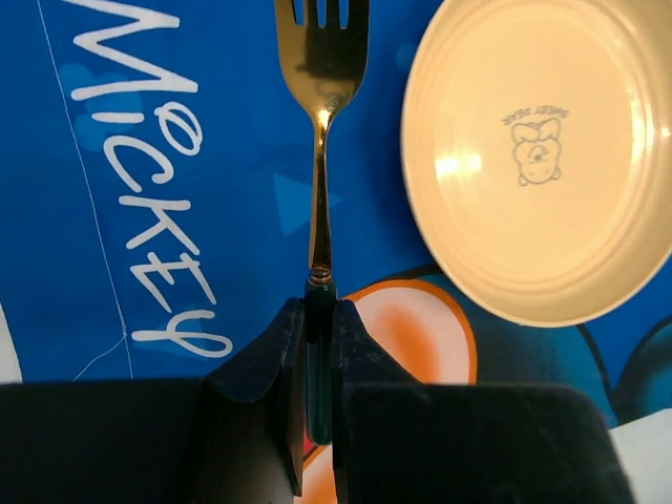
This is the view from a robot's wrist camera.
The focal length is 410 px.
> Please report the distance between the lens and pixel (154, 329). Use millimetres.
197 mm from the camera.
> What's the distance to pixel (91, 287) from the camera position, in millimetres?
Roughly 187 mm from the viewpoint.
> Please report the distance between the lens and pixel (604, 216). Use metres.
Estimated at 0.253 m.
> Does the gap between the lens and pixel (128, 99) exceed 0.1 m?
yes
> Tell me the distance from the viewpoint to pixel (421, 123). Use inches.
About 7.9 in from the camera.
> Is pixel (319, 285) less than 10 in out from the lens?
yes
